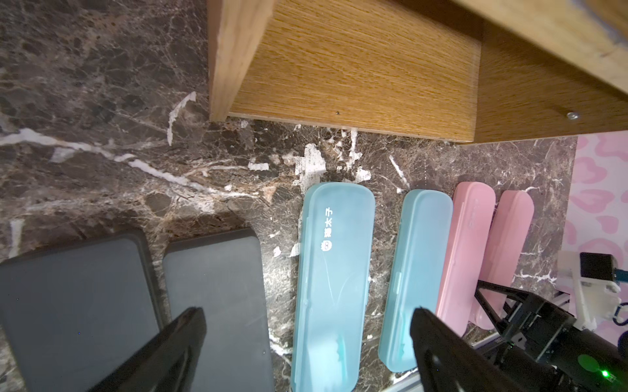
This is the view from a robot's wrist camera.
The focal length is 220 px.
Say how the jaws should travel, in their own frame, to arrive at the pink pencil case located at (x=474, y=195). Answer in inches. In the gripper frame, the offset from the fingertips to the pink pencil case located at (x=474, y=195) is 9.1 inches right, 1.9 inches down and 8.1 inches forward.
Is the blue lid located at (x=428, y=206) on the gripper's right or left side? Measured against the claw, the blue lid located at (x=428, y=206) lies right.
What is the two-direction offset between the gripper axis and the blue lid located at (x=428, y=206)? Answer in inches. To line the gripper up with the blue lid located at (x=428, y=206) in its own frame, it should move 5.8 inches right and 1.7 inches down.
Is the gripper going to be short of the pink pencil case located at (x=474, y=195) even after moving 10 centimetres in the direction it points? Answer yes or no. yes
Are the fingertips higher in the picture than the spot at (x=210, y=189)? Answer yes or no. No.
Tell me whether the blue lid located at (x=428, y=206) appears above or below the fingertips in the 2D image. The blue lid located at (x=428, y=206) appears above the fingertips in the 2D image.
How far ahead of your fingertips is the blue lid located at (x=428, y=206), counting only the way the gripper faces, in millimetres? In the pointing direction, the distance still to close between the jaws and the blue lid located at (x=428, y=206) is 168 millimetres.
